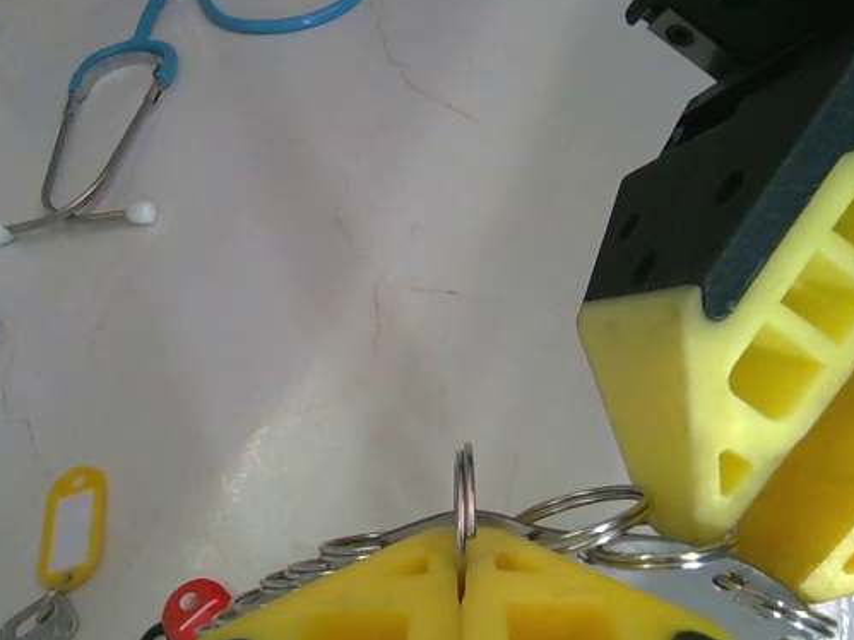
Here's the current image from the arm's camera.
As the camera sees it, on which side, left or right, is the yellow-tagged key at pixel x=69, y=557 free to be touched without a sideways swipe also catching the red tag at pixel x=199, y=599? Left
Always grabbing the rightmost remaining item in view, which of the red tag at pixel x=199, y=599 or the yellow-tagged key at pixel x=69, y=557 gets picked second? The yellow-tagged key
